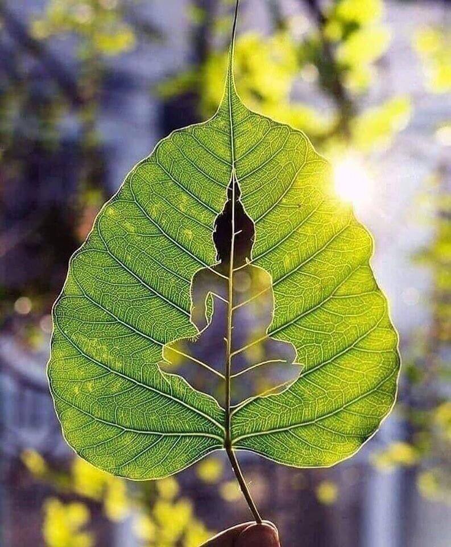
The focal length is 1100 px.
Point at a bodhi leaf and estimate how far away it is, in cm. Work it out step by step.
Position in the image: (157, 306)
Edge pixels: (137, 477), (304, 135)
Size in pixels = sqrt((304 - 137)^2 + (477 - 135)^2) = 381 px
True size ≈ 12.6 cm
Distance from the camera = focal length * true size / size in pixels = 1100 * 12.6 / 381 = 36.4 cm
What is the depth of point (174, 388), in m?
0.38
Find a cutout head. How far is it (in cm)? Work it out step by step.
Position in the image: (240, 229)
Edge pixels: (233, 176), (234, 263)
Size in pixels = sqrt((234 - 233)^2 + (263 - 176)^2) = 87 px
True size ≈ 2.9 cm
Distance from the camera = focal length * true size / size in pixels = 1100 * 2.9 / 87 = 36.7 cm
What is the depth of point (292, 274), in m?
0.36
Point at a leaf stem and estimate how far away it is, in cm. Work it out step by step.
Position in the image: (243, 484)
Edge pixels: (226, 445), (259, 523)
Size in pixels = sqrt((259 - 226)^2 + (523 - 445)^2) = 85 px
True size ≈ 2.9 cm
Distance from the camera = focal length * true size / size in pixels = 1100 * 2.9 / 85 = 37.5 cm
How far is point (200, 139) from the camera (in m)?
0.36
